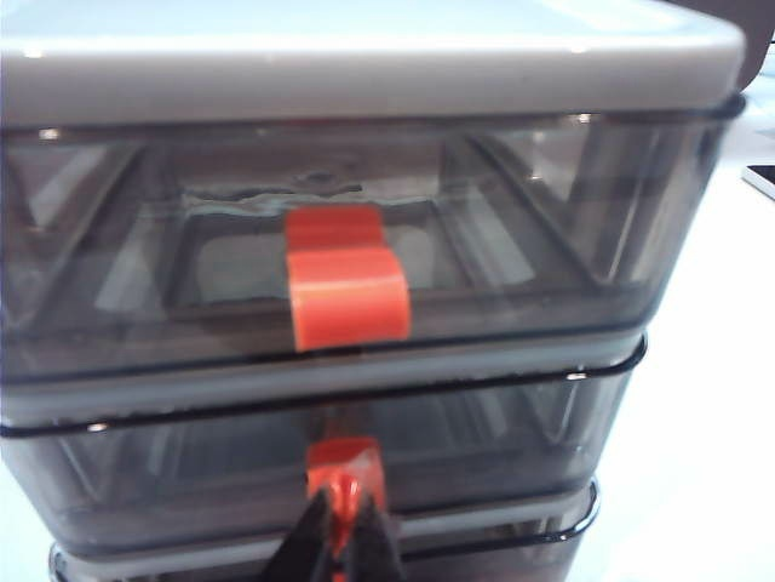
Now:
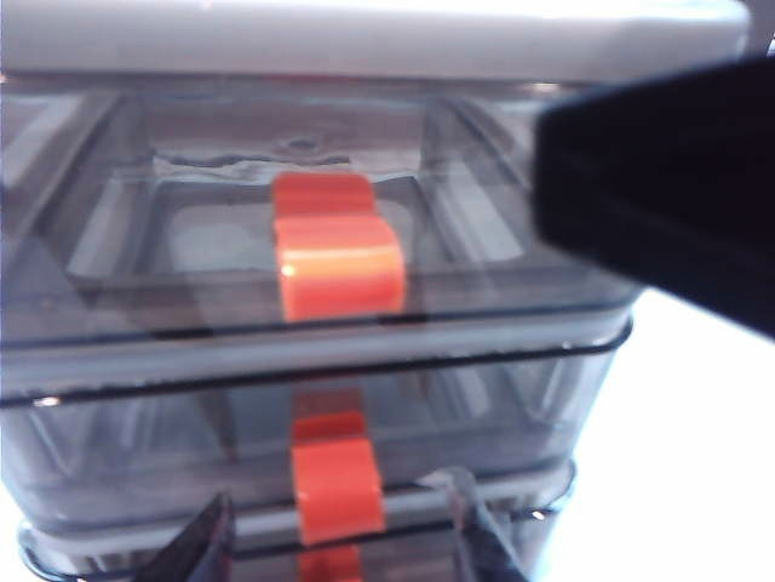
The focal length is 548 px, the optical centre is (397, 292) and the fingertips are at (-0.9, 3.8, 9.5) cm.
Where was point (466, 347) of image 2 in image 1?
[486, 369]
